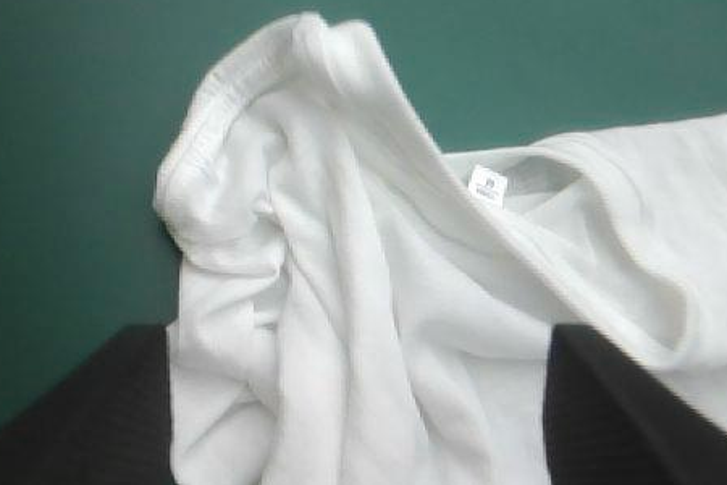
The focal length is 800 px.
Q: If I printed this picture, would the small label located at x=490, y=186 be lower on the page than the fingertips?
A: no
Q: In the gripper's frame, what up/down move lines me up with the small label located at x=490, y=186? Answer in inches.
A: down: 1.9in
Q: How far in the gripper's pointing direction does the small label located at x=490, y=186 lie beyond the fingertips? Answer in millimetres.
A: approx. 200mm
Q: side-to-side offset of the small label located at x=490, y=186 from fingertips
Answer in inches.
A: right: 2.1in
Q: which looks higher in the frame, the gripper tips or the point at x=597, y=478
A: the gripper tips
